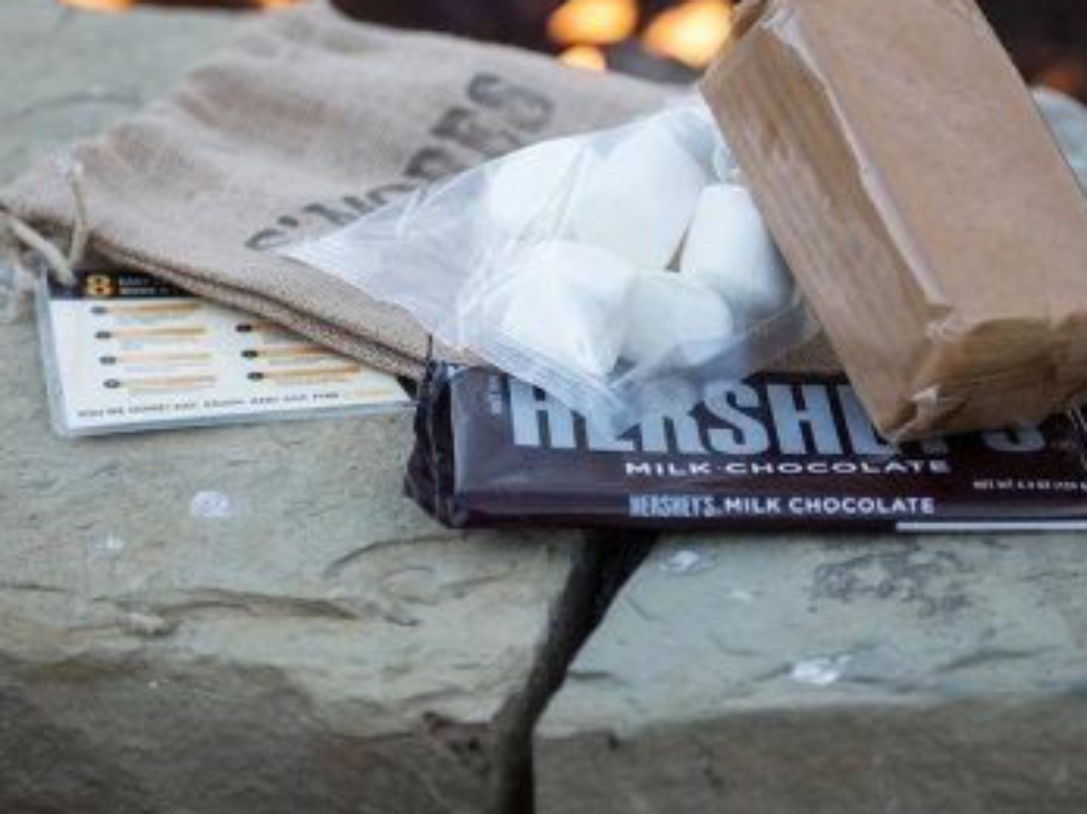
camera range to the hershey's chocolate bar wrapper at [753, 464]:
911 millimetres
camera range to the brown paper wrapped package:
889 millimetres
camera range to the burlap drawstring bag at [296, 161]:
1069 millimetres
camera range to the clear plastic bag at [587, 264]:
936 millimetres
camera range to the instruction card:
980 millimetres
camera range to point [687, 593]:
894 millimetres
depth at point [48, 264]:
1009 millimetres
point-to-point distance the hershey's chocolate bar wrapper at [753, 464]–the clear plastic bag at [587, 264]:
69 millimetres
